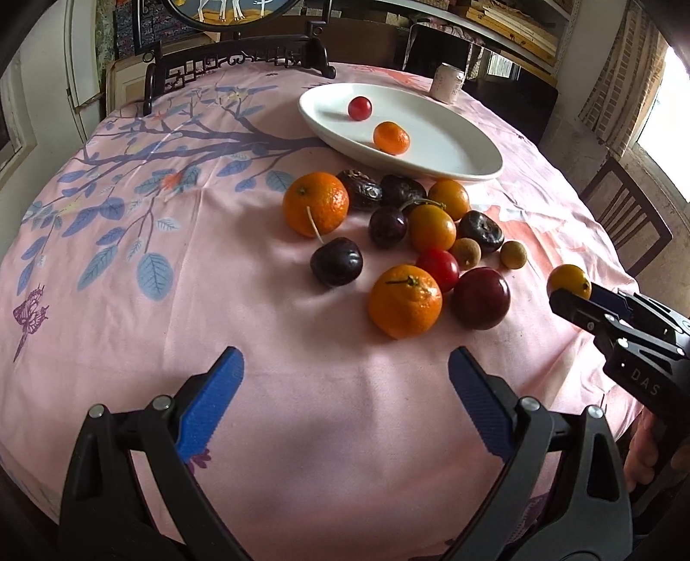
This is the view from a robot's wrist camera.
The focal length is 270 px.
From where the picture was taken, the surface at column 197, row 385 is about 8 centimeters away.
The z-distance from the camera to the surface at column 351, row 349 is 14 centimeters.
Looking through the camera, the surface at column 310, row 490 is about 9 centimeters away.
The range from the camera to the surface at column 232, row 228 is 18 centimeters.
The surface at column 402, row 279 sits 13 centimeters from the camera.
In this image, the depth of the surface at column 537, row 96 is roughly 93 centimeters.
